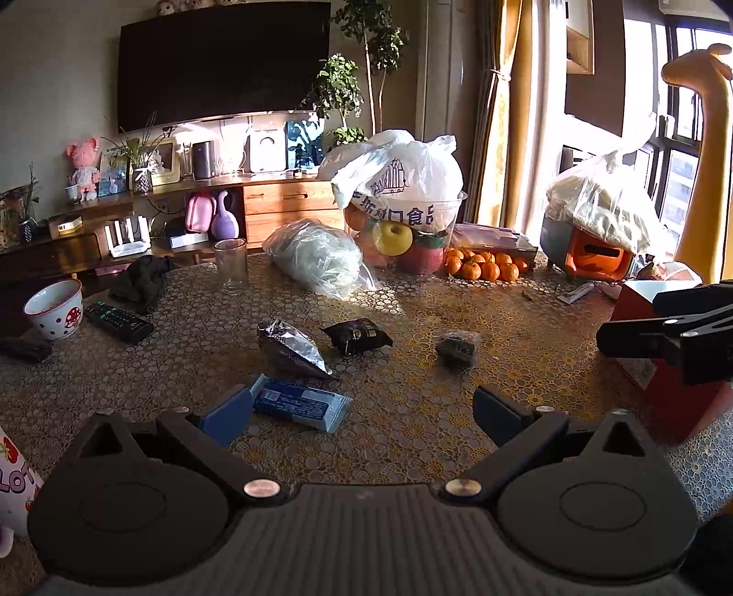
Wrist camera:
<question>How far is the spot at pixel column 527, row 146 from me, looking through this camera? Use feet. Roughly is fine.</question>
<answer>~5 ft</answer>
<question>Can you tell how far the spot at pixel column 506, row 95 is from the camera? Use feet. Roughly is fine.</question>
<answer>~4 ft</answer>
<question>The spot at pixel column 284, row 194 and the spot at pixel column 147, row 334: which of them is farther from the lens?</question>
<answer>the spot at pixel column 284, row 194</answer>
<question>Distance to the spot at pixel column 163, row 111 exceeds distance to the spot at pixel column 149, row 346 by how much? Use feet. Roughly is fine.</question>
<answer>~3 ft</answer>
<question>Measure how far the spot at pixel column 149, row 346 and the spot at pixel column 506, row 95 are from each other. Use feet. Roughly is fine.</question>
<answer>~6 ft</answer>
